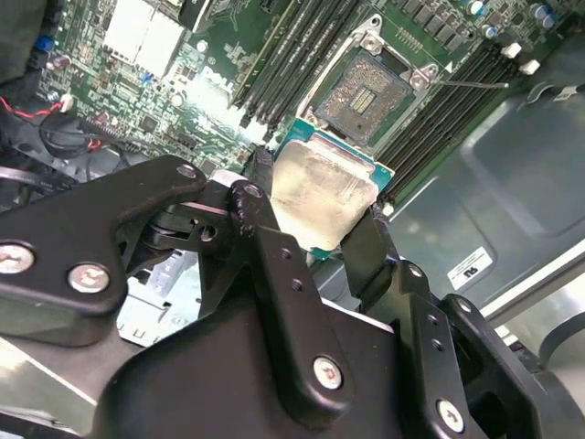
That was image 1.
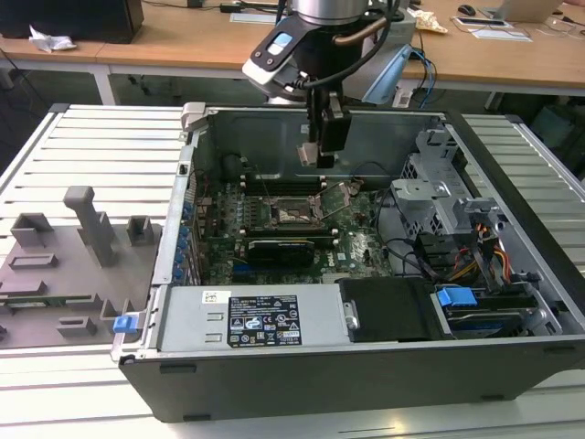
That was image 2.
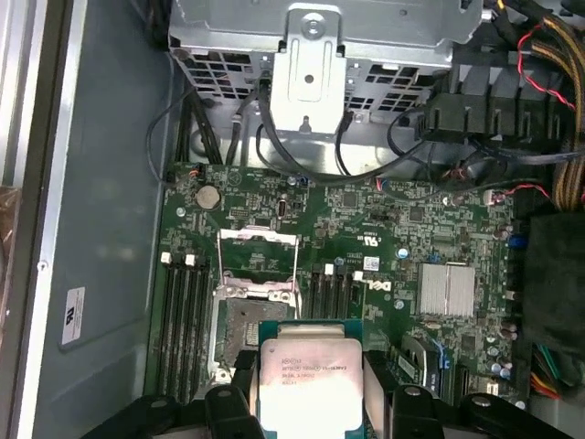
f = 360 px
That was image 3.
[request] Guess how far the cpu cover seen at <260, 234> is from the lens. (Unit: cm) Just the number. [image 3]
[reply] 31.2
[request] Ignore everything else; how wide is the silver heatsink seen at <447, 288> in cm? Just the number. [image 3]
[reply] 4.6
